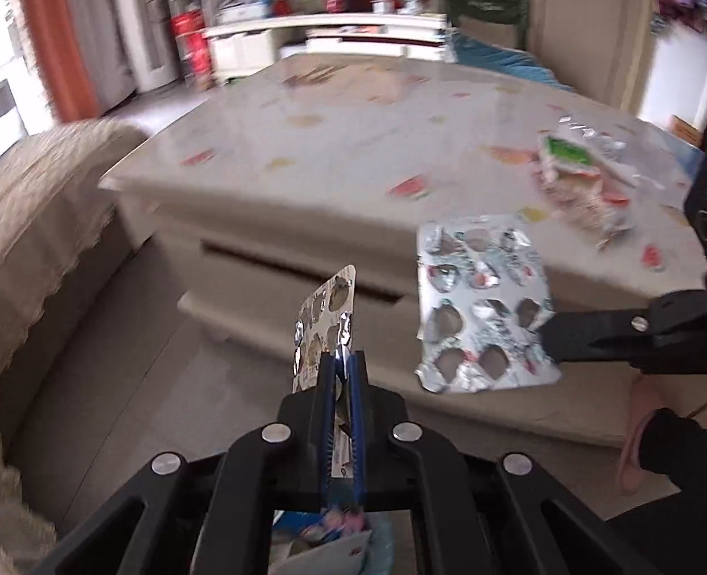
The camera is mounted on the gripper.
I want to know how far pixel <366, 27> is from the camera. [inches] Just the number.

65.0

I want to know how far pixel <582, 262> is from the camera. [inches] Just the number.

11.1

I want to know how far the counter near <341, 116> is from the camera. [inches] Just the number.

19.2

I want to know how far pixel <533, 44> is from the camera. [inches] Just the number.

63.5

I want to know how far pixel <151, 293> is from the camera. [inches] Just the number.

33.4

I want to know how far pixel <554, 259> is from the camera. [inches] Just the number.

11.2

